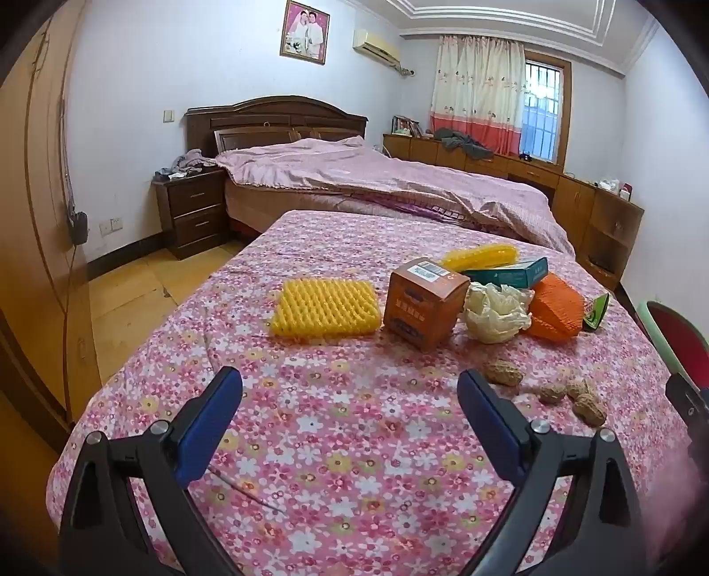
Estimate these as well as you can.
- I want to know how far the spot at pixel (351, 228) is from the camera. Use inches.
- Approximately 16.0 in.
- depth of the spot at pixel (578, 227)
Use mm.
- I'd estimate 2038 mm.
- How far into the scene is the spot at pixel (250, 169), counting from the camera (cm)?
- Maybe 148.1 cm.
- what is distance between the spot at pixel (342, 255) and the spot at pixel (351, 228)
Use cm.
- Best guess: 9.7 cm.
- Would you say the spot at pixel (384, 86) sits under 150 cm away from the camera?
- No.
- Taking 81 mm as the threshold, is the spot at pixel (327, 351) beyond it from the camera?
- Yes.
